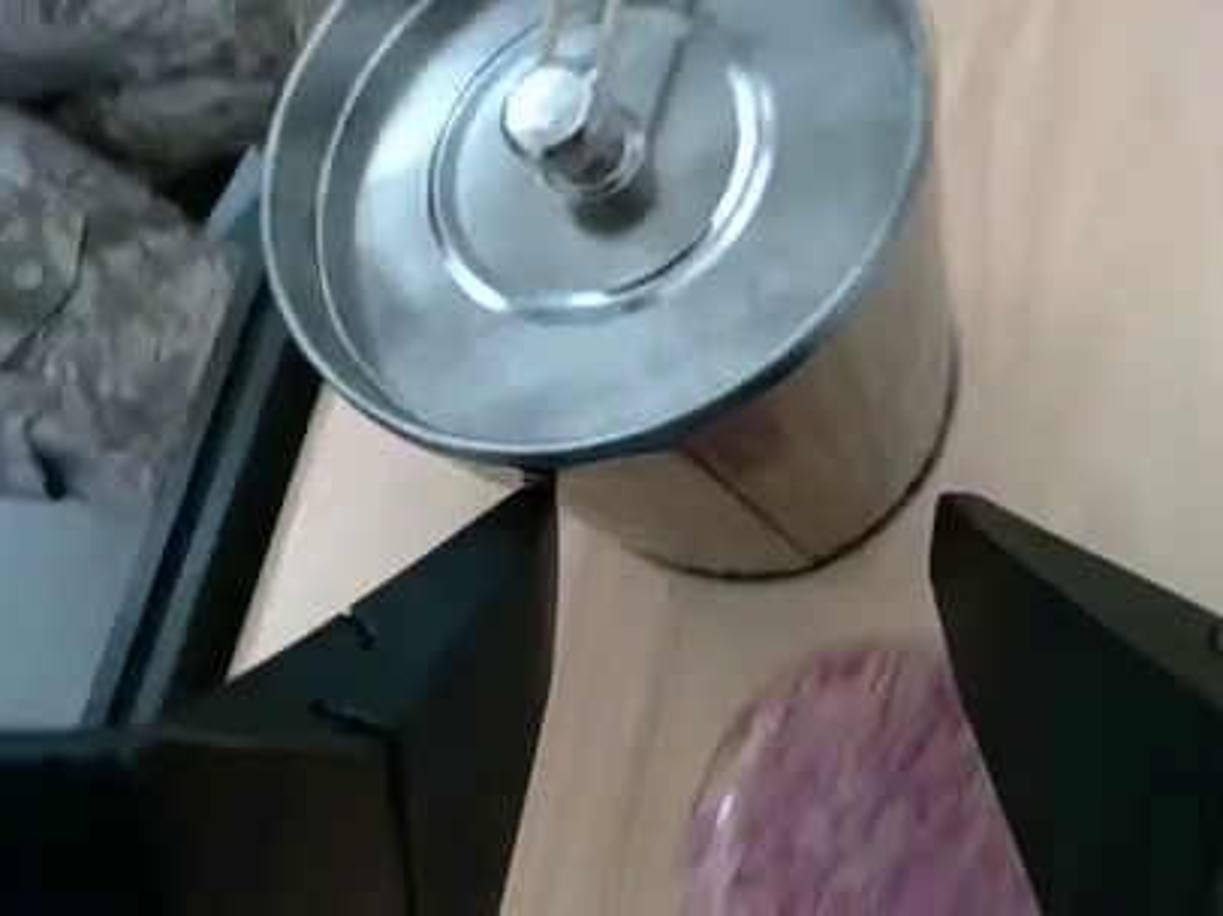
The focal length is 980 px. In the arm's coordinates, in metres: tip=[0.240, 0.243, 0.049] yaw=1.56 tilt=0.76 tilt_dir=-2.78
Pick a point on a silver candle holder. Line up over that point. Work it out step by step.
Silver candle holder: at (606, 191)
Where the gripper would land: (844, 597)
Offset right in the picture: about -0.008 m
Offset up in the picture: about 0.032 m
Picture right, in the arm's axes = (cos(yaw), sin(yaw)) = (cos(1.56), sin(1.56)) = (0.011, 1.000)
Picture up, in the arm's axes = (-sin(yaw), cos(yaw)) = (-1.000, 0.011)
Move = offset right * picture right + offset up * picture up = -0.008 * (0.011, 1.000) + 0.032 * (-1.000, 0.011) = (-0.032, -0.008) m
Target = tip + move = (0.240, 0.243) + (-0.032, -0.008) = (0.208, 0.235) m
Distance to move = sqrt((-0.032)^2 + (-0.008)^2) = 0.033 m
Lined up to begin with (within 0.02 m)? 0.033 >= 0.02, so no
